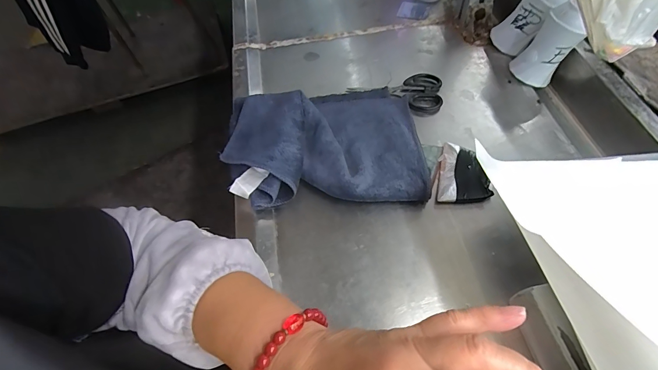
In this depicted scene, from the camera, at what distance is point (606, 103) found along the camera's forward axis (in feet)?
1.473

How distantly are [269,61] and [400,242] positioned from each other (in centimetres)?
37.0

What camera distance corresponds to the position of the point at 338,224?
0.367m

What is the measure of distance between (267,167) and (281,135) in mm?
44

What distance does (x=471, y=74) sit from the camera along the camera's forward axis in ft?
1.634

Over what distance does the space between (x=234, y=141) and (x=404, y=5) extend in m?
0.416

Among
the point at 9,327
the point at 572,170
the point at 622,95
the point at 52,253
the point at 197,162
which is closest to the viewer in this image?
the point at 9,327

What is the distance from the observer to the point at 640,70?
0.437m

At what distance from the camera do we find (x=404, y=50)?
0.526m

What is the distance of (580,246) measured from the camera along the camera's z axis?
0.912 feet

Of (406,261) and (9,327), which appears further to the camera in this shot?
(406,261)

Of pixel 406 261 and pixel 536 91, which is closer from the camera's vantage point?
pixel 406 261

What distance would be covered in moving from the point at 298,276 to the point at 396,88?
0.303m

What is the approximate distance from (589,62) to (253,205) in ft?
1.589

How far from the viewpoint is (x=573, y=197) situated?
298 millimetres

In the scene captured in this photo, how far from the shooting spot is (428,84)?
0.480 meters

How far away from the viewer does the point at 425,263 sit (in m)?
0.341

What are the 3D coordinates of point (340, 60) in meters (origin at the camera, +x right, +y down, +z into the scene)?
(0.018, -0.198, 0.528)

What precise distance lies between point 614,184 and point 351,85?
1.095ft

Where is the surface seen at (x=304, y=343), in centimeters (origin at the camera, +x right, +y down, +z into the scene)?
(-1.5, 9.6, 20.1)

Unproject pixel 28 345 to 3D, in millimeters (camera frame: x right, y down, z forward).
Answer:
(-147, 78, 162)

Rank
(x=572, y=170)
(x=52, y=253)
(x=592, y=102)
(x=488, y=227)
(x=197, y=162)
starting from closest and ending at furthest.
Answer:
(x=52, y=253), (x=572, y=170), (x=488, y=227), (x=592, y=102), (x=197, y=162)

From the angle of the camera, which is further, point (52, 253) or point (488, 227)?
point (488, 227)
